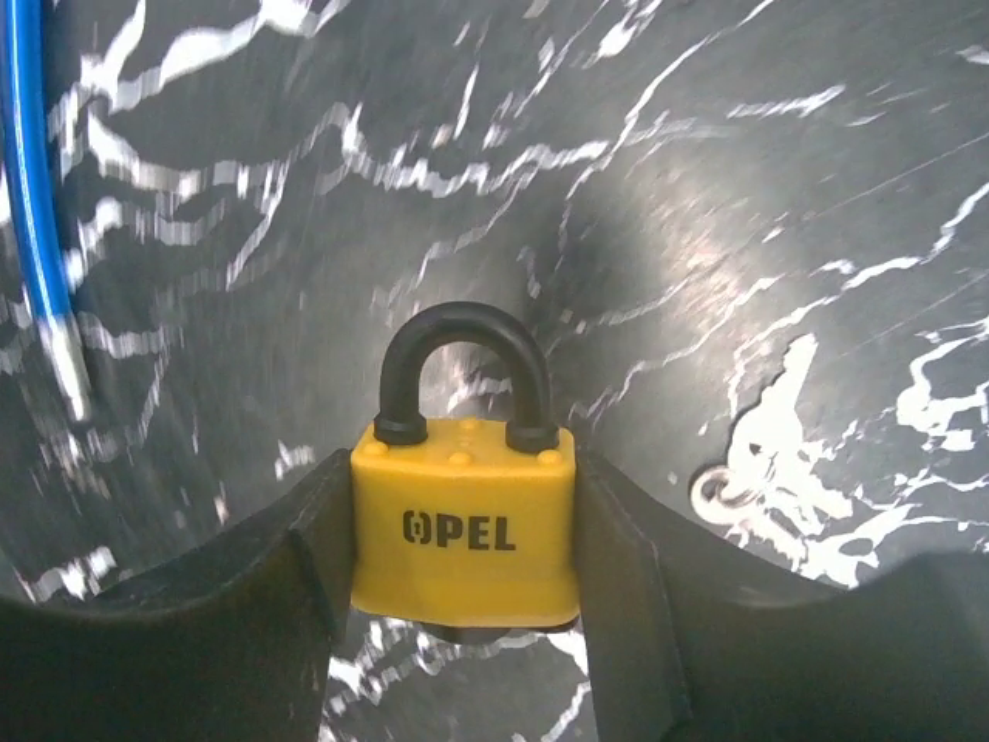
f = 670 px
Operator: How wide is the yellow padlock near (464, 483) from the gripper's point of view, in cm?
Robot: 4.2 centimetres
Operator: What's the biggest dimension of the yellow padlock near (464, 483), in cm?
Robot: 6.2 centimetres
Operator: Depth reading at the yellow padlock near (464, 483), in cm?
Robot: 12.4 centimetres
